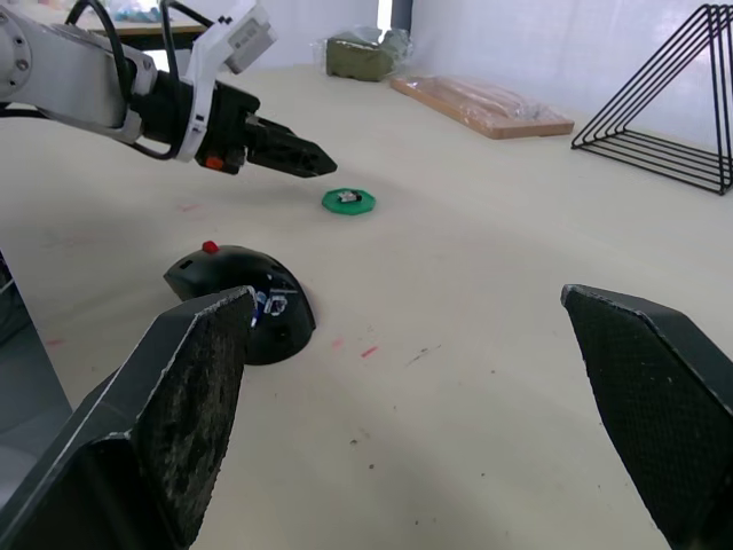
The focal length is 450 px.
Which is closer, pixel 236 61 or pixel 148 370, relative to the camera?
pixel 148 370

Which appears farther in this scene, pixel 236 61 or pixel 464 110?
pixel 464 110

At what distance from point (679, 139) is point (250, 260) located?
647mm

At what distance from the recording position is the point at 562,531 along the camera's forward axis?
0.547 ft

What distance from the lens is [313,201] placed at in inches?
15.76

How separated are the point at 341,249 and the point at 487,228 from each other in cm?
12.6

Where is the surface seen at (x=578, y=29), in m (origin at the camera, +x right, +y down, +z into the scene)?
(0.380, -0.425, 0.783)

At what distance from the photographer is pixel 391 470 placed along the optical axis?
0.615 ft

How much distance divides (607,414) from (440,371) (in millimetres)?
155

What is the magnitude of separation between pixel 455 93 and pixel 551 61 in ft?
0.894

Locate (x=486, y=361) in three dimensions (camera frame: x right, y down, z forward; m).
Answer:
(0.066, 0.050, 0.243)

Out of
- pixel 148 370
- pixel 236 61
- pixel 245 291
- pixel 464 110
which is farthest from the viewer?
pixel 464 110

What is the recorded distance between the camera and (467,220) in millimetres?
382

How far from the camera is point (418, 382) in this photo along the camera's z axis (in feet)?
0.754

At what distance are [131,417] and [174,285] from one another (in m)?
0.235

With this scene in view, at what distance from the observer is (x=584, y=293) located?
0.092m

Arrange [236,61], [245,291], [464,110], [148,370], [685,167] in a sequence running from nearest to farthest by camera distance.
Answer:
[148,370], [245,291], [236,61], [685,167], [464,110]

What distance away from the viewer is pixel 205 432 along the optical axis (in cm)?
7.3

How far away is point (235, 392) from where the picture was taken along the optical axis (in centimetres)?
8.7

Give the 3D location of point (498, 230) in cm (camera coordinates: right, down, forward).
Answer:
(11.0, -3.1, 36.8)

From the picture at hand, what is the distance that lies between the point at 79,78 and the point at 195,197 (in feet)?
0.456

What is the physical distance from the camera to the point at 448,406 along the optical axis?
218 millimetres

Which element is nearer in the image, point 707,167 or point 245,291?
point 245,291
